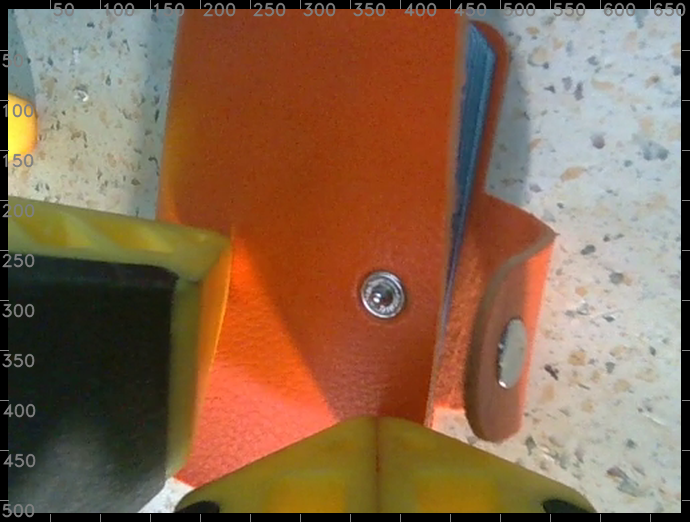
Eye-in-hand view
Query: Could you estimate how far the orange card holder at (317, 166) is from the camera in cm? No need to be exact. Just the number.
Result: 9
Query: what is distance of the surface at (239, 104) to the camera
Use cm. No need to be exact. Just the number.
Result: 10
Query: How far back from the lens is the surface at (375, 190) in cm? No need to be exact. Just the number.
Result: 9
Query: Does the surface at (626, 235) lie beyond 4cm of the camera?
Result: yep
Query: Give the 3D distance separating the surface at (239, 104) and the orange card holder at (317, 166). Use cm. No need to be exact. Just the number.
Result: 2
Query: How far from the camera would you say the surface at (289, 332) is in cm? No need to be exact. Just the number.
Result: 9
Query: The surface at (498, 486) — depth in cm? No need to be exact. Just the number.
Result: 7
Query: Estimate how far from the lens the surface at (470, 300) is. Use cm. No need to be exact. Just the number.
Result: 9
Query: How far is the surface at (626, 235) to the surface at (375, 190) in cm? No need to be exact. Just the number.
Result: 4
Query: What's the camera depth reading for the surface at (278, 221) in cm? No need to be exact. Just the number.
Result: 9
